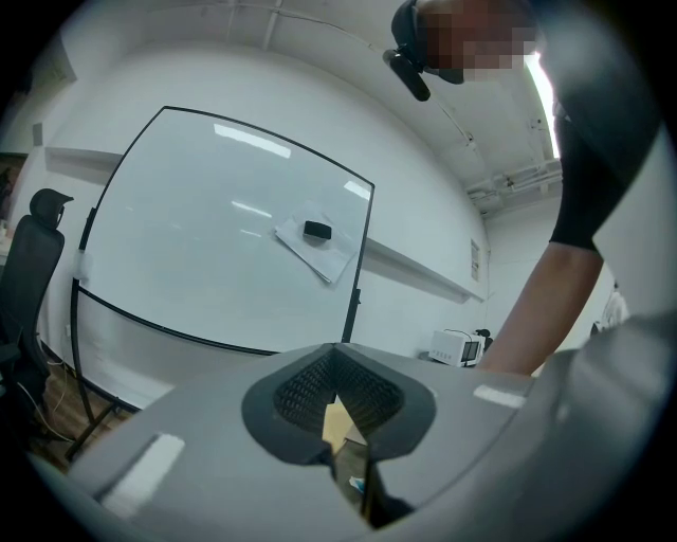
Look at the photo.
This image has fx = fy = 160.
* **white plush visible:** false
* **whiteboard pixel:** <211, 245>
